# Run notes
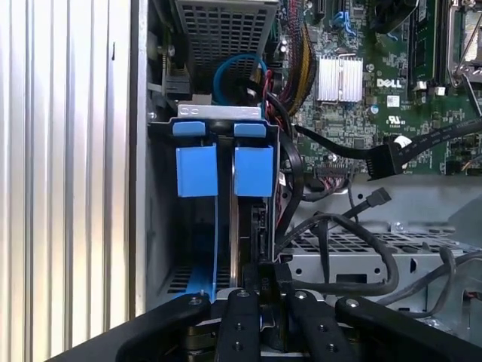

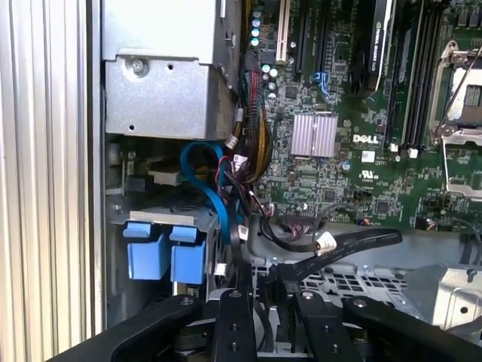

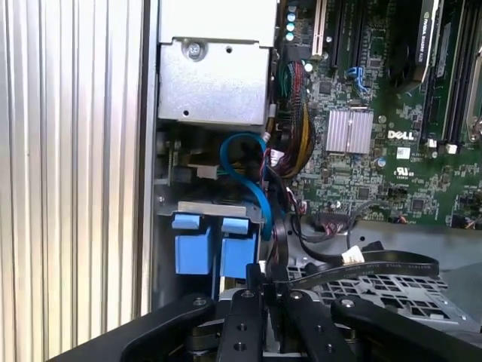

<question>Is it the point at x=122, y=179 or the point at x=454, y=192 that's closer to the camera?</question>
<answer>the point at x=454, y=192</answer>
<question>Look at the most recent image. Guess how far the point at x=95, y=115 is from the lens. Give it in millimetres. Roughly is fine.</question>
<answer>about 348 millimetres</answer>
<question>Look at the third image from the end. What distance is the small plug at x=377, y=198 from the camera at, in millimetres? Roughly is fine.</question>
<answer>about 273 millimetres</answer>
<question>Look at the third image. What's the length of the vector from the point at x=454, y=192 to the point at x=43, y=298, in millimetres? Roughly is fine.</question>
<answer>about 505 millimetres</answer>
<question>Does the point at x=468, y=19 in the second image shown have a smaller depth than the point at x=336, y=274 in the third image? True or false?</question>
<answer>false</answer>
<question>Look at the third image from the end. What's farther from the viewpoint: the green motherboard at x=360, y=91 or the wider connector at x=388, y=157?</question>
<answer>the green motherboard</answer>
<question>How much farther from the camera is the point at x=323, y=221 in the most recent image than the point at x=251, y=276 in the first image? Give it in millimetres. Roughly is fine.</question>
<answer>174 millimetres</answer>
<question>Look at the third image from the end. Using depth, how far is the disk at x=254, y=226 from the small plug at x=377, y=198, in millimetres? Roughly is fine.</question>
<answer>about 159 millimetres</answer>
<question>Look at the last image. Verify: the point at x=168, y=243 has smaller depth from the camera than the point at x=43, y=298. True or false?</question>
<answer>true</answer>
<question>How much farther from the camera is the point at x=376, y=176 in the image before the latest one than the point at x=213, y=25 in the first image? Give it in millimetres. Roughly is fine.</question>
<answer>145 millimetres</answer>
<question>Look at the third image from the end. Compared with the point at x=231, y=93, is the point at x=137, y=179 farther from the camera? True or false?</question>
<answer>false</answer>
